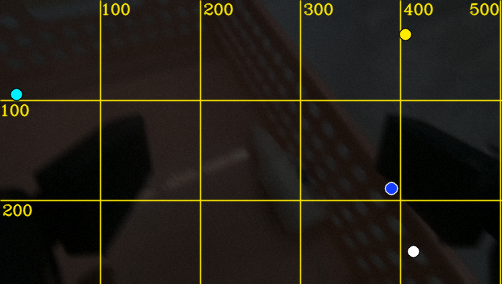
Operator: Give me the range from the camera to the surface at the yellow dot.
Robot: 309 millimeters
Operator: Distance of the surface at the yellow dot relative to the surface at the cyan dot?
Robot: 402 millimeters
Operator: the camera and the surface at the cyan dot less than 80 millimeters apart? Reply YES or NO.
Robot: NO
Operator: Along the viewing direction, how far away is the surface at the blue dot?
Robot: 122 millimeters
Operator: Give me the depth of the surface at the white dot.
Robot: 122 millimeters
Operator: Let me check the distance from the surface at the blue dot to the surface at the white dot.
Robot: 32 millimeters
